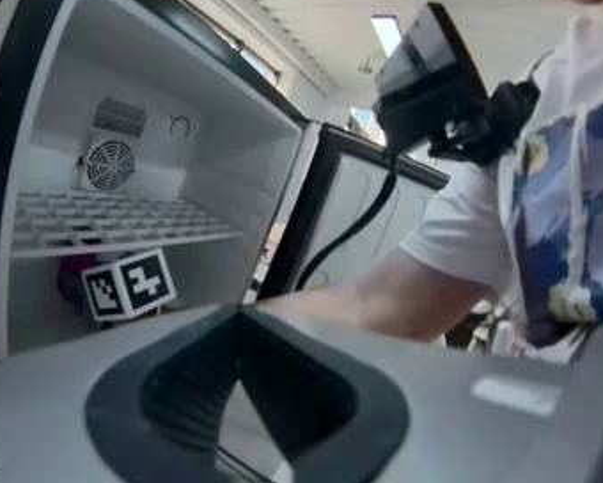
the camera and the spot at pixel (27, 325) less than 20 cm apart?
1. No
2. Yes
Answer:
1
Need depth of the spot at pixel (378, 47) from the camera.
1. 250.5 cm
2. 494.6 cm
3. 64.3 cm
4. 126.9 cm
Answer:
1
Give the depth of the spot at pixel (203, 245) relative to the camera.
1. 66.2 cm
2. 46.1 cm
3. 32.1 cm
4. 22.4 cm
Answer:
2
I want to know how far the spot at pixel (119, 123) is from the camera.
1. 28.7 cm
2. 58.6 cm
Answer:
1
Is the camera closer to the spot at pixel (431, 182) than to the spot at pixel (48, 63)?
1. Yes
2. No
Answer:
2
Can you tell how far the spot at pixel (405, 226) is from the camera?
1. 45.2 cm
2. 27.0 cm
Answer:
1
